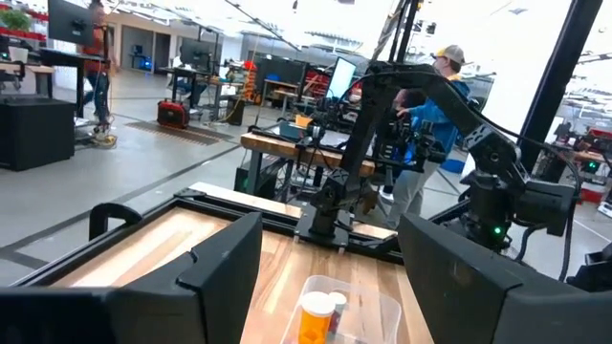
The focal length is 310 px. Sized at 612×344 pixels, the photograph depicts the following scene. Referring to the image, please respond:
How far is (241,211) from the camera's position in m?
0.80

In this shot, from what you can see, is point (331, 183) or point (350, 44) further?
point (350, 44)

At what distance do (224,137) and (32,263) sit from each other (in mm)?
3763

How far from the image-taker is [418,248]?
9.0cm

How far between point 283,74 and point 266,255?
5.00 m

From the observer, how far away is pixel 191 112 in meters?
5.68

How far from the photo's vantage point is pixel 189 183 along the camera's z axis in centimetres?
321.8

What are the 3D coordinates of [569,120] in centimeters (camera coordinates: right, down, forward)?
(372.7, -76.6, 436.7)

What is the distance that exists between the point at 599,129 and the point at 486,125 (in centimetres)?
529.2

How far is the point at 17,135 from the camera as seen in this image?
8.715ft

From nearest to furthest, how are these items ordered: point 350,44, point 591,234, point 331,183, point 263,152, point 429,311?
point 429,311
point 331,183
point 263,152
point 591,234
point 350,44

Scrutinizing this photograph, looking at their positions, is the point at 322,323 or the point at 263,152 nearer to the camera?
the point at 322,323

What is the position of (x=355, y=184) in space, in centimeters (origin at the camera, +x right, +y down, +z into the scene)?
(10.6, 2.3, 70.2)

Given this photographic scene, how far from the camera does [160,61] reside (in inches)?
222.08

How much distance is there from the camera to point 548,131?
58.4 centimetres

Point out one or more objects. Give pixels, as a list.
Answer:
- person (456, 90)

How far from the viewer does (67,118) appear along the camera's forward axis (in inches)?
121.45

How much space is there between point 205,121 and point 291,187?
3.78 metres
